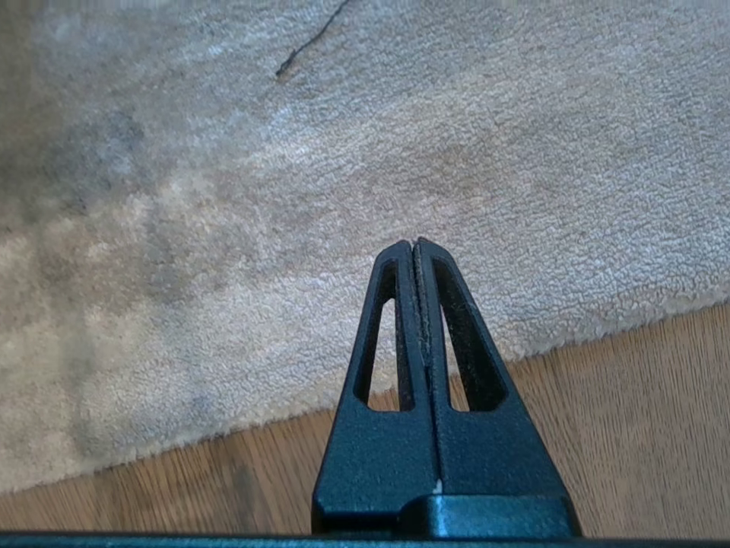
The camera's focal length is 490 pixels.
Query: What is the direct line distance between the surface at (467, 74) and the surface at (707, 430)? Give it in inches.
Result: 11.9 inches
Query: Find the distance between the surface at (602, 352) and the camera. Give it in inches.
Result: 13.6 inches
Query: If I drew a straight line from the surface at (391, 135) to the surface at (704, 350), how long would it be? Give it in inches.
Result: 10.5 inches
